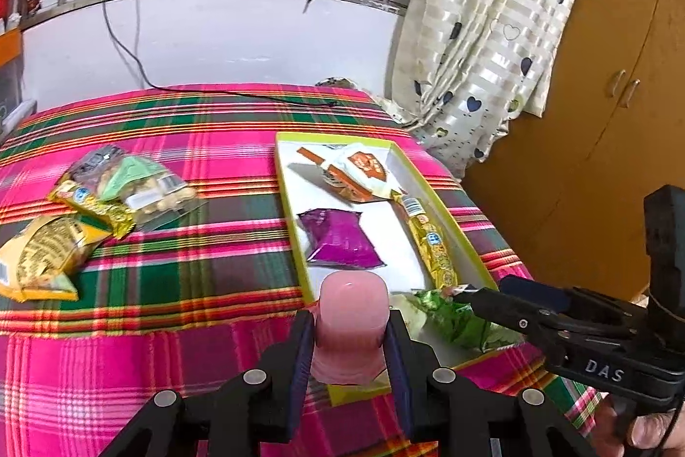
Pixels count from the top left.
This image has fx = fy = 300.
### Is the breadth of the pink jelly cup smaller than 4 centimetres? Answer yes or no.
Yes

### Tell me which of the pink jelly cup and the curtain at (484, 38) is more distant from the lens.
The curtain

### Please give distance of the curtain from the pink jelly cup at (355, 302). Round it. Say it as you would aloud.
Eighty-three centimetres

